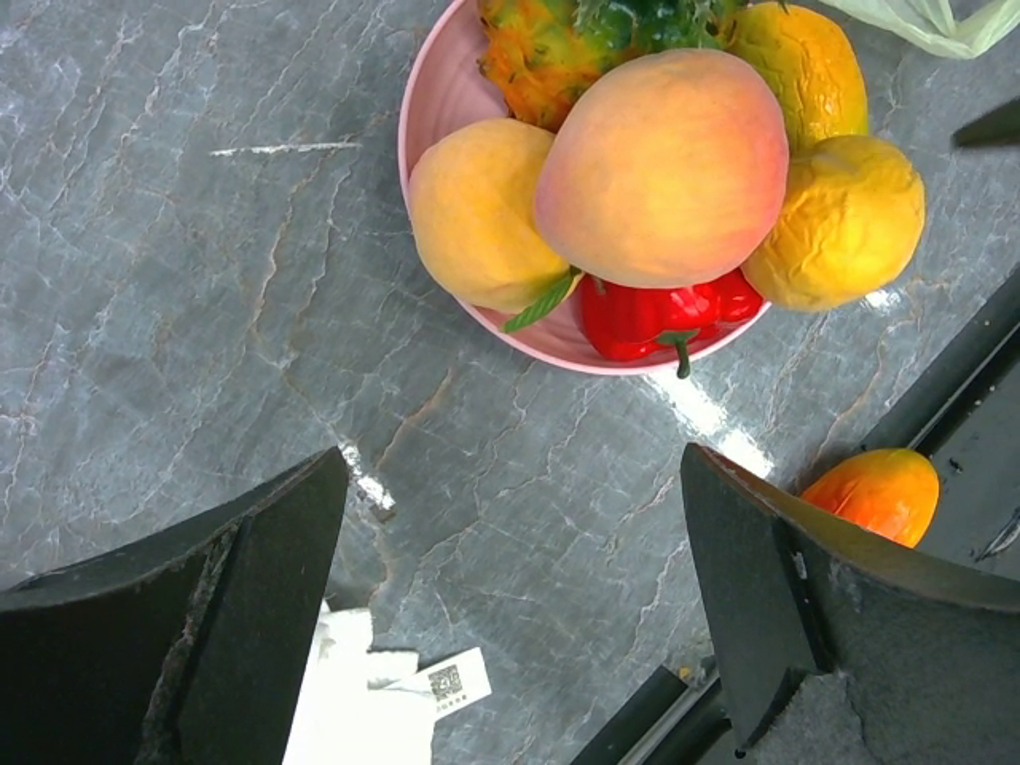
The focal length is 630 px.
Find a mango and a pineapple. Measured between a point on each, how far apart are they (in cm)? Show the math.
Mango: pixel (663, 174), depth: about 17.0 cm
Pineapple: pixel (550, 48), depth: about 21.7 cm
Offset across the image: about 6.7 cm
Depth offset = 21.7 - 17.0 = 4.7 cm
Total distance = sqrt(offset across the image^2 + depth offset^2) = sqrt(6.7^2 + 4.7^2) = 8.2 cm
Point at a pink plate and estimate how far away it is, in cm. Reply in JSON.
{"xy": [448, 96], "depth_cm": 29.1}
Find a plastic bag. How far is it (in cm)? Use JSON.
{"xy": [972, 35], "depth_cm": 31.5}
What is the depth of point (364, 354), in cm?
29.7
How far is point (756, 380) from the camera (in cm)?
32.7
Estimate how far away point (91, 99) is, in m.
0.277
